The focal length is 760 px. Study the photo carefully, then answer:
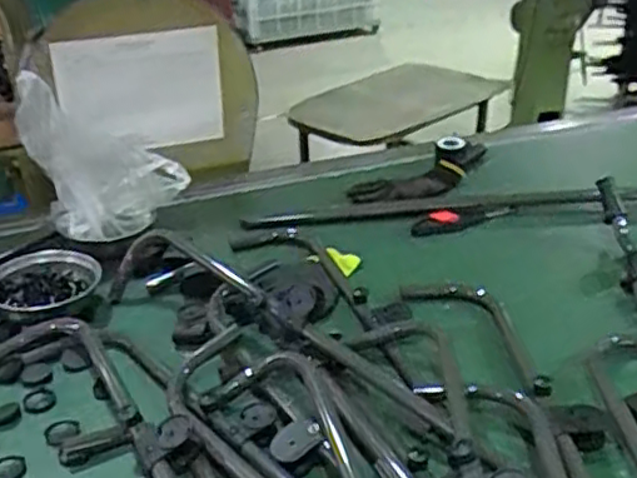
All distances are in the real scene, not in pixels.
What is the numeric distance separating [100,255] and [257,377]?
382mm

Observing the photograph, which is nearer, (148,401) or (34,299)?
(148,401)

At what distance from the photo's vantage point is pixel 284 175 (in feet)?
4.46

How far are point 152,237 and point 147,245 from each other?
0.02 meters

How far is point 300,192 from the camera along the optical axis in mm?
1305

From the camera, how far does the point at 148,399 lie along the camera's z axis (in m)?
0.87

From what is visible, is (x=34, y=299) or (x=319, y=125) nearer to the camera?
(x=34, y=299)

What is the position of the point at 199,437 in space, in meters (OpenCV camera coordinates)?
(-0.119, 0.198, 0.760)

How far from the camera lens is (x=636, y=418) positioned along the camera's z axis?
2.607 feet

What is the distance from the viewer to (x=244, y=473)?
2.473 ft

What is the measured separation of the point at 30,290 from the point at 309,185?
0.51 m

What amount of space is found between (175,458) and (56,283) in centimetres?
39.7

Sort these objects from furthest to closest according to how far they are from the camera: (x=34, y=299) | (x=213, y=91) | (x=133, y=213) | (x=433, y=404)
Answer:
(x=213, y=91) > (x=133, y=213) > (x=34, y=299) > (x=433, y=404)

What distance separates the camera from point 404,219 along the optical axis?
49.11 inches

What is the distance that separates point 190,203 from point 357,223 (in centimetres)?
27.8

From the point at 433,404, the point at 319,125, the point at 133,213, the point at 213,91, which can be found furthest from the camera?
the point at 319,125

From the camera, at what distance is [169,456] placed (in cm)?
74.6

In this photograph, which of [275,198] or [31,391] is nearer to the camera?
[31,391]

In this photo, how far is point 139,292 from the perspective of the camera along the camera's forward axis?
3.505ft

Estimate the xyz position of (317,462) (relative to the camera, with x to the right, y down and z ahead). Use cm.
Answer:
(-0.1, 22.3, 76.4)

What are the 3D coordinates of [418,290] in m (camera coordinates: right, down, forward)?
(0.137, 0.071, 1.051)

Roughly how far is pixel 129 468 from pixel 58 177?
1.885 ft

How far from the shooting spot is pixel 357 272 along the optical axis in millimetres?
1130
